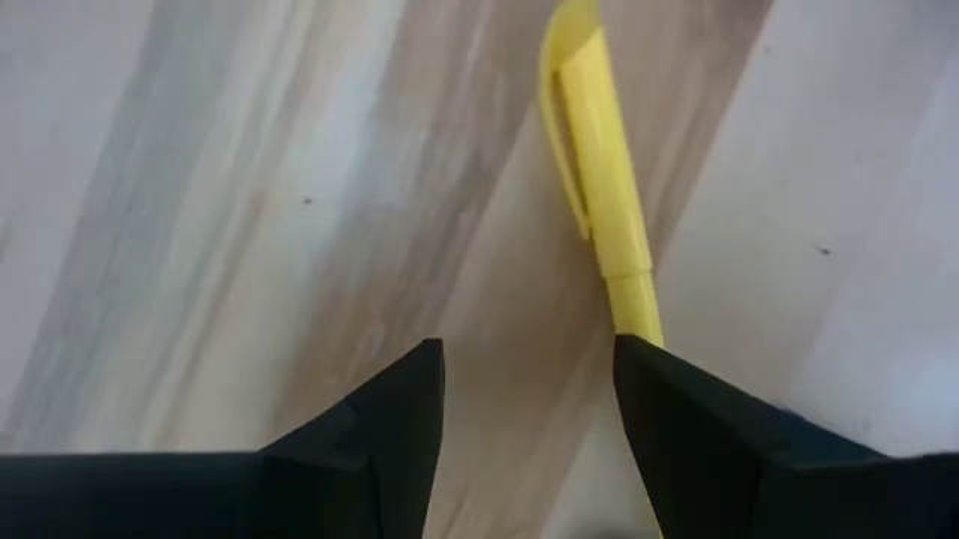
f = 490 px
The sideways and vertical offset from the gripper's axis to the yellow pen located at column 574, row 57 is 0.4 inches to the right and 2.5 inches up.
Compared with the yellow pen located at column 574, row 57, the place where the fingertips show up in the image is lower.
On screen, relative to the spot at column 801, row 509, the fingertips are higher.
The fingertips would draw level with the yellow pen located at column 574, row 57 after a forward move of 0.8 inches.
